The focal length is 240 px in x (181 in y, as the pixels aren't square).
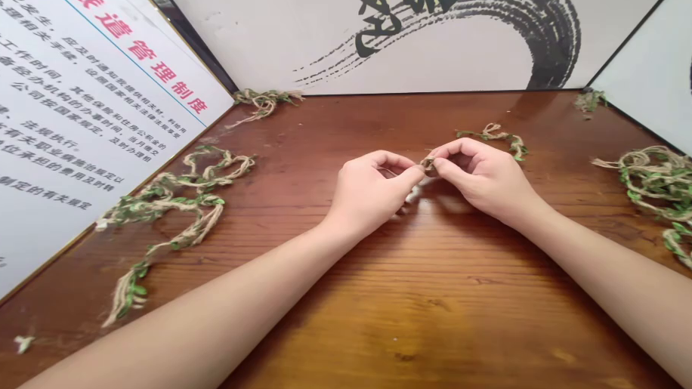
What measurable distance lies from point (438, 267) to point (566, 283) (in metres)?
0.118

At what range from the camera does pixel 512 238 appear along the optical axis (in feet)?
0.770

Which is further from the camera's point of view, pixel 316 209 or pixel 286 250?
pixel 316 209

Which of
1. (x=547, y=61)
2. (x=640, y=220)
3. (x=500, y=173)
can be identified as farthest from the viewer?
(x=547, y=61)

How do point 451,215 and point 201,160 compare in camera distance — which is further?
point 201,160

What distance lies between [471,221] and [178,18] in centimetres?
60.1

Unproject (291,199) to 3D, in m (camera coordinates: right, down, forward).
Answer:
(-0.065, 0.007, 0.319)

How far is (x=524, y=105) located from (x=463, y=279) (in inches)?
16.60

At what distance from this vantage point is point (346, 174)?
0.784 feet

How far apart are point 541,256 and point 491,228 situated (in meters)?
0.054

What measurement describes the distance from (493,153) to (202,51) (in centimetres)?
52.1

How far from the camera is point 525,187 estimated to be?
19.7cm

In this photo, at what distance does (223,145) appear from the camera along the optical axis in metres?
0.413

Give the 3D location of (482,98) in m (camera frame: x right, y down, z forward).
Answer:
(0.270, -0.251, 0.402)

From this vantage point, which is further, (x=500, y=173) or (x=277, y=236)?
(x=277, y=236)

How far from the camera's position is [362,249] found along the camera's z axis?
26.1 cm

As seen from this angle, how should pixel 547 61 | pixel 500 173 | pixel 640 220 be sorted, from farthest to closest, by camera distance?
pixel 547 61 → pixel 640 220 → pixel 500 173

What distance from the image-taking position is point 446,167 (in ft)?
0.731

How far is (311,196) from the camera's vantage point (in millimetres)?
314

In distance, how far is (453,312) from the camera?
0.213 meters

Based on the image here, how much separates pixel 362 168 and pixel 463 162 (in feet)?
0.409

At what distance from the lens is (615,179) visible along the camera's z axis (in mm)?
249

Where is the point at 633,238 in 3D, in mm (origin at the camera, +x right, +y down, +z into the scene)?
(299, 64, 211)
